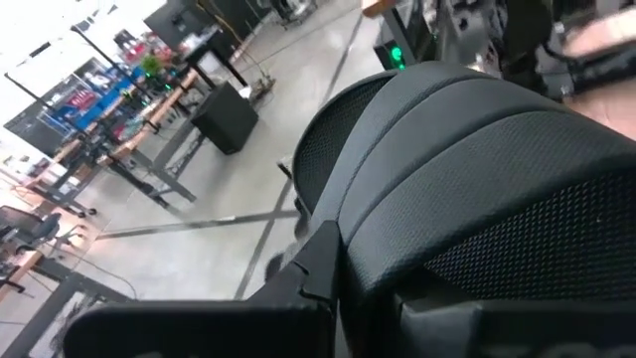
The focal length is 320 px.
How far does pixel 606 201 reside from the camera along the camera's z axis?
83 mm

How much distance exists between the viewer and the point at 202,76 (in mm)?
3781

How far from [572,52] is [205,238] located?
9.066 feet

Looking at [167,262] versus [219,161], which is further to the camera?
[219,161]

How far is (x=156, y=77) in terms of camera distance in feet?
11.70

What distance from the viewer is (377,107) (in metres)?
0.12

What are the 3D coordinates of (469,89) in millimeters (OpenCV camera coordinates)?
(45, -28, 97)

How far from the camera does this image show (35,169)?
3.37 metres

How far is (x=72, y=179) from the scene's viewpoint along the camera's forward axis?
357.4cm

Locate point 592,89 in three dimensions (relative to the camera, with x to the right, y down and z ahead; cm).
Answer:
(43.3, -14.7, 50.6)

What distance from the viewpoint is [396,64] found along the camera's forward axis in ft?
6.75

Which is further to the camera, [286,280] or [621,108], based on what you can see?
[621,108]

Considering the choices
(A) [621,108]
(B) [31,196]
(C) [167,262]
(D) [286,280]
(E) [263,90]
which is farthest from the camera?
(E) [263,90]

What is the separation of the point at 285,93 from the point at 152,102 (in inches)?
58.09

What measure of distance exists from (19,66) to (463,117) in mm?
4387

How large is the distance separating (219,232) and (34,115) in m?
2.37

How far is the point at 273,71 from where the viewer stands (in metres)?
4.70
